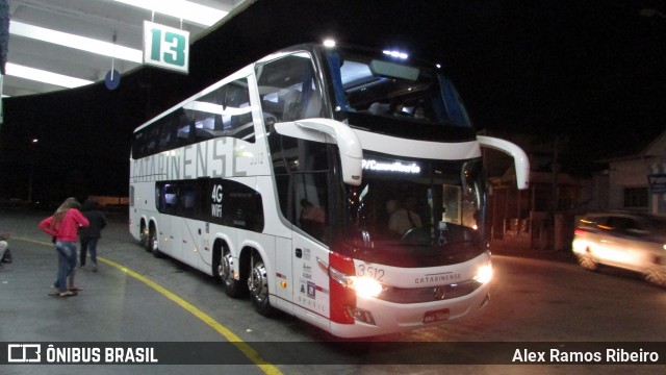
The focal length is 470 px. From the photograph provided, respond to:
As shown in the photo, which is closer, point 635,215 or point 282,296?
point 282,296

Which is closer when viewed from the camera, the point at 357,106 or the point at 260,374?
the point at 260,374

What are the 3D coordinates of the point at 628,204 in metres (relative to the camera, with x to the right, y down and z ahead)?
(13.94, 0.81, 22.16)

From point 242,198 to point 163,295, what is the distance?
254 centimetres

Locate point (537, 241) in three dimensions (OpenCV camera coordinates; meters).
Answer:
(9.12, 2.39, 20.91)

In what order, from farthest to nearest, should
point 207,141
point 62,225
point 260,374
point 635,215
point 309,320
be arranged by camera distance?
1. point 635,215
2. point 207,141
3. point 62,225
4. point 309,320
5. point 260,374

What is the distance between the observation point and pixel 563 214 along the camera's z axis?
1994 centimetres

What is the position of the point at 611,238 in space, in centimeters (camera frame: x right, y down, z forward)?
(718, 130, 1210)

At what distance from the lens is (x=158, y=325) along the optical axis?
6695 millimetres

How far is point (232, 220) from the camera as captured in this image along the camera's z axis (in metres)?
8.37

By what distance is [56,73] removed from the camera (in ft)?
61.0

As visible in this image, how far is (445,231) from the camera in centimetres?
595

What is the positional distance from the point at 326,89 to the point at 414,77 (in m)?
1.60

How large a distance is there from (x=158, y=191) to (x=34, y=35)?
651cm

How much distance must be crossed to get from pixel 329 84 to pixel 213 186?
4.29 m

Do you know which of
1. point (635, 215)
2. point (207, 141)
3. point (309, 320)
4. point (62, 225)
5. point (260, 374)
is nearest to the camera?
point (260, 374)

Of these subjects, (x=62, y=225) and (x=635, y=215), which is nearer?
(x=62, y=225)

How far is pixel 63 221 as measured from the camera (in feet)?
26.3

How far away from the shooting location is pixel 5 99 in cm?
2577

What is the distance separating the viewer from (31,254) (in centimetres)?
1332

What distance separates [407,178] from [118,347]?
4.09 meters

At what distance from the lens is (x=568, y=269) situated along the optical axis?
13.8m

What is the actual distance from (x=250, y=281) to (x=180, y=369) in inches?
109
